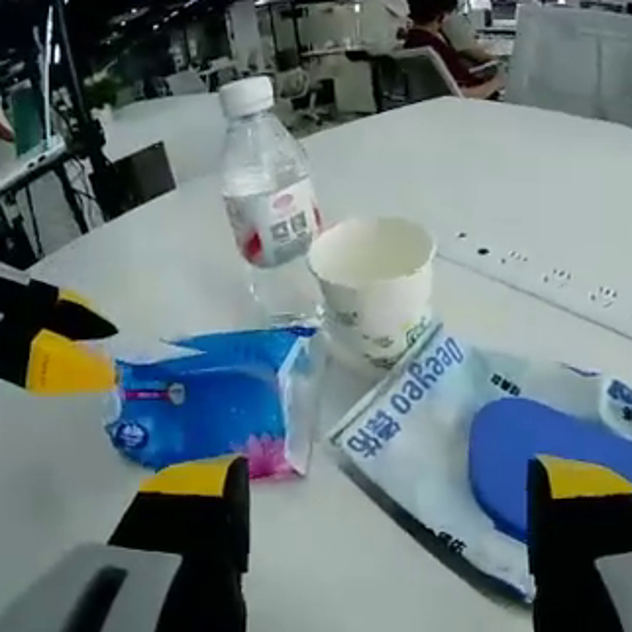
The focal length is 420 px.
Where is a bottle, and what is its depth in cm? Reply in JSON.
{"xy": [267, 187], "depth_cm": 24.6}
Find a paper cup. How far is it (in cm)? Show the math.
Location: (368, 262)
Edge pixels: (371, 218), (371, 362)
Size in the image = 362 - 218 = 144 px
Physical size ≈ 8.9 cm
Depth = focal length × physical size / size in the image = 420 × 8.9 / 144 = 26.0 cm
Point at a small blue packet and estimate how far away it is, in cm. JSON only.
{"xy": [232, 397], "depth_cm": 21.3}
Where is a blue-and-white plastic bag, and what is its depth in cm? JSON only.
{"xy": [407, 432], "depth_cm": 21.1}
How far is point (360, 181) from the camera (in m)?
0.55
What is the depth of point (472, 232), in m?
0.40
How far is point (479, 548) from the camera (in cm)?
15.4
